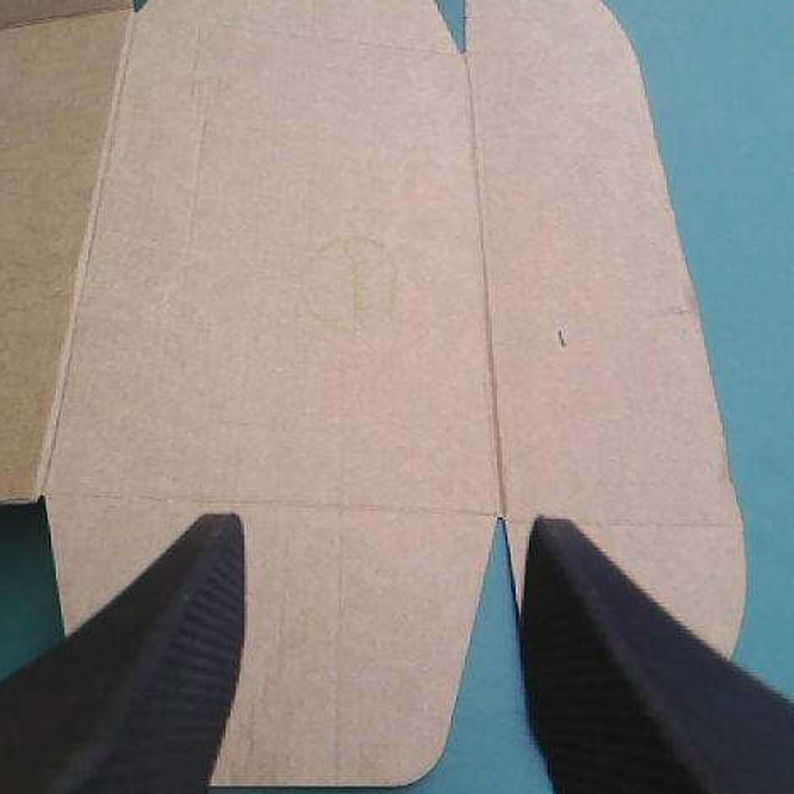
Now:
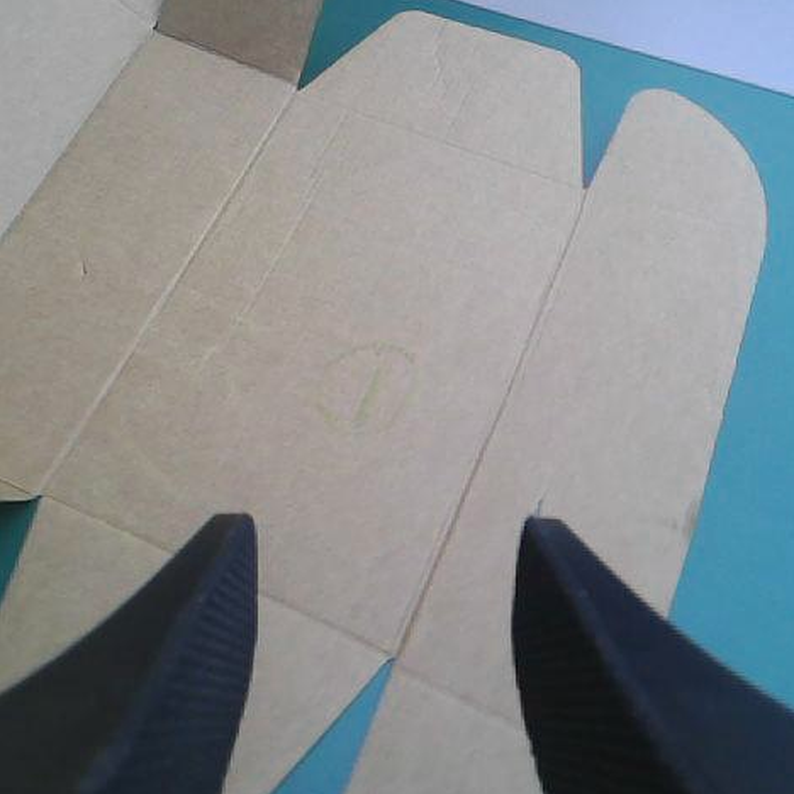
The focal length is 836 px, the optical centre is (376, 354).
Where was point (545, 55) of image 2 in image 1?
out of view
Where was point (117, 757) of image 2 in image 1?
on the gripper
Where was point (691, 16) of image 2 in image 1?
out of view
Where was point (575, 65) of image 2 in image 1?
out of view
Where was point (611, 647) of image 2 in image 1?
on the gripper
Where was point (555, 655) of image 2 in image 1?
on the gripper
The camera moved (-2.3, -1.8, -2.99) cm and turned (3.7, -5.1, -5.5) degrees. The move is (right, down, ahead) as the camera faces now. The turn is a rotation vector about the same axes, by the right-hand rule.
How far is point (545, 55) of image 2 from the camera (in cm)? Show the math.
Match in image 1: out of view, so can't triangulate
Estimated depth ≈ 56.2 cm
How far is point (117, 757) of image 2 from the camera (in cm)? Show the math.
Match in image 1: it moves with the camera, so can't triangulate
Estimated depth ≈ 6.4 cm
